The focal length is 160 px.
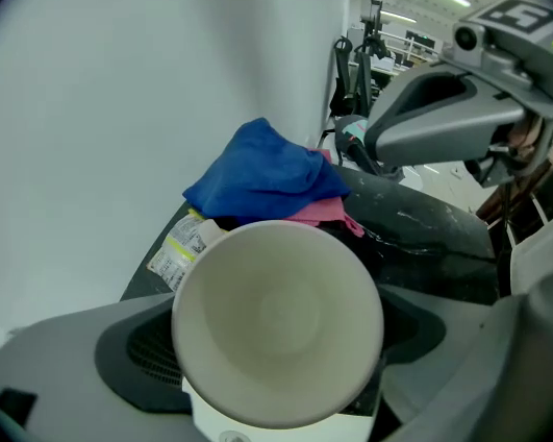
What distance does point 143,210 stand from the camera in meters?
0.172

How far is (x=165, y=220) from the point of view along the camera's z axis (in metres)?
0.204

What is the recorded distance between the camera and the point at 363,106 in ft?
2.698

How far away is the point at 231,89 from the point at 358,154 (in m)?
0.560

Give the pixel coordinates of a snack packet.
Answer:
[180,248]

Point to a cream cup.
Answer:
[279, 327]

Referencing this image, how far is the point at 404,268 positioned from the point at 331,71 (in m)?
1.756

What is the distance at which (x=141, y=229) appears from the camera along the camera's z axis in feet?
0.566

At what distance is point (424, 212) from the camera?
0.549 ft

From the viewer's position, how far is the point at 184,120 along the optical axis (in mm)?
184

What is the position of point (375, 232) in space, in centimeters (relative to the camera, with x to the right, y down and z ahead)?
(11.1, 1.4, 15.8)

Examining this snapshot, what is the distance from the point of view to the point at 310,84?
651 millimetres

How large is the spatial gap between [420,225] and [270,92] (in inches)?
18.34

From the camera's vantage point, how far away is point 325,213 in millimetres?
164

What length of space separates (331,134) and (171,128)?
30.47 inches

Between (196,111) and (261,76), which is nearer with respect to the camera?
(196,111)

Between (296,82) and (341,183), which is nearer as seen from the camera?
(341,183)

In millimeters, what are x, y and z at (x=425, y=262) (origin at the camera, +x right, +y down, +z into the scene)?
(165, 48, 132)

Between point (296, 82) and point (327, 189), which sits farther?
point (296, 82)
